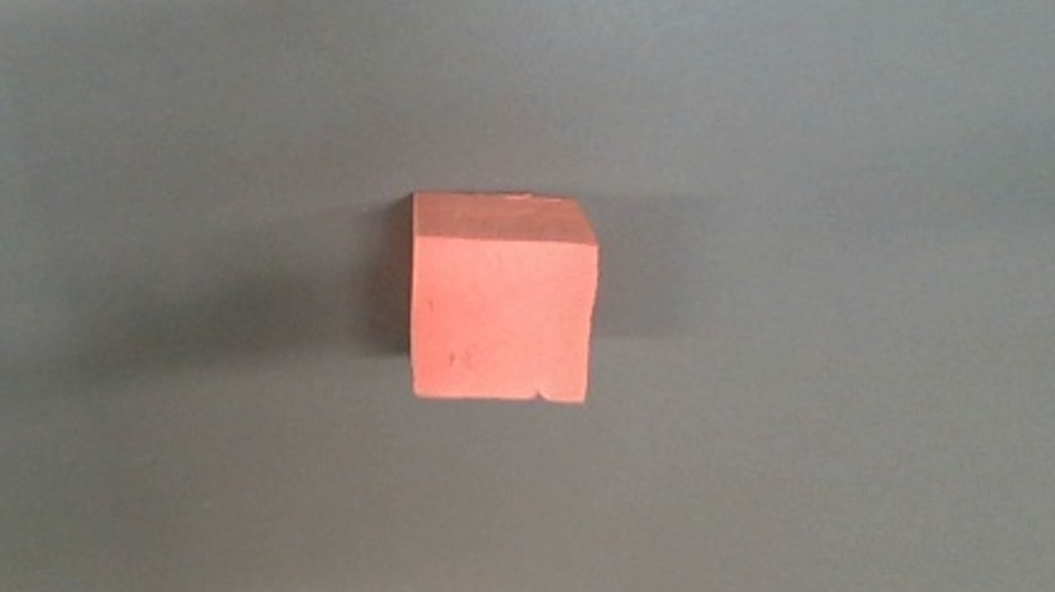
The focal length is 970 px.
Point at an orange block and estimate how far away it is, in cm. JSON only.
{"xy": [501, 302], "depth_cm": 32.9}
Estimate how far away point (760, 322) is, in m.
0.390
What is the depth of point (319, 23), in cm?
35.0
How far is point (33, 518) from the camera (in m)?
0.427
